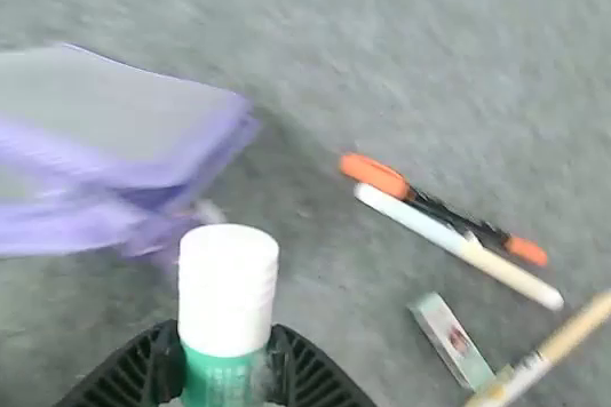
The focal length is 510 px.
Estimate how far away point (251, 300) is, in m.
0.116
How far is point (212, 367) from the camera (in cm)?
12.1
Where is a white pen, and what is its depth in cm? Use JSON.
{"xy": [457, 245], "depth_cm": 31.6}
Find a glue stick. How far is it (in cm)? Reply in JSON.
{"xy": [228, 281], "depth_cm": 11.3}
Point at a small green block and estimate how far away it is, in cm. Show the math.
Pixel: (451, 342)
Endpoints: (421, 298), (481, 385)
Size in pixels = √((481 - 421)² + (385 - 298)²) = 106 px
Physical size ≈ 6.0 cm
Depth = focal length × physical size / size in pixels = 510 × 6.0 / 106 = 28.9 cm
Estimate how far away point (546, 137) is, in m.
0.337
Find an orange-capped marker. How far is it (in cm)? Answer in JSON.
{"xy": [434, 210], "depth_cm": 31.7}
